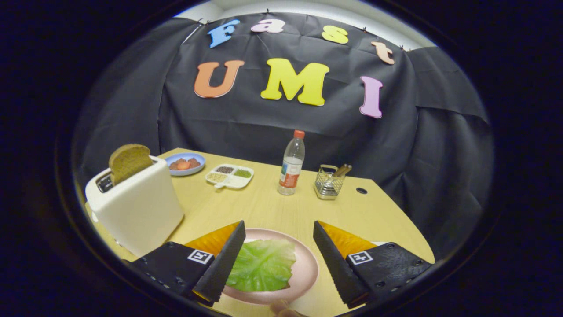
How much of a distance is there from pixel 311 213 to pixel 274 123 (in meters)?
0.58

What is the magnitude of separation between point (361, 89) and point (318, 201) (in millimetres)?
781

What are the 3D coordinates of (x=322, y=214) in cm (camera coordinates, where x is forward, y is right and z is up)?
(37.2, 10.5, -17.5)

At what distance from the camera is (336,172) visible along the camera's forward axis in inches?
16.58

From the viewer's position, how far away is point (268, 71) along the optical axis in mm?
651

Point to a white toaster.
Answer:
[136,207]

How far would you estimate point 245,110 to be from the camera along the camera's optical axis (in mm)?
723

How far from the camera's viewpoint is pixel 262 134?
0.77 meters

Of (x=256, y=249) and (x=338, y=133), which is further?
(x=338, y=133)

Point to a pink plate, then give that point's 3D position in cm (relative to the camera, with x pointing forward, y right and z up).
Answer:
(308, 264), at (18.1, 4.0, -20.7)

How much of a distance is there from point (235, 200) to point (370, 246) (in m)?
0.37

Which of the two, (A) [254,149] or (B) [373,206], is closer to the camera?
(B) [373,206]

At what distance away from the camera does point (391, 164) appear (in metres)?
0.77

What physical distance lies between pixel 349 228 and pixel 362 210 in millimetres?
134

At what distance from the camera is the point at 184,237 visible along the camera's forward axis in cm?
19.4

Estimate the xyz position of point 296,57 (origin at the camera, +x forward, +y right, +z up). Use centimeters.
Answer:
(61.4, 6.3, 70.4)

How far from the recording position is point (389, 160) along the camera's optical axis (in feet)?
2.52

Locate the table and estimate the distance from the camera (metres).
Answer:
(264,207), 0.374 metres

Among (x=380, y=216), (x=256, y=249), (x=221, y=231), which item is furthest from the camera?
(x=380, y=216)

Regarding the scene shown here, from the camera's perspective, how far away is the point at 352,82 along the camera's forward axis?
0.66 meters
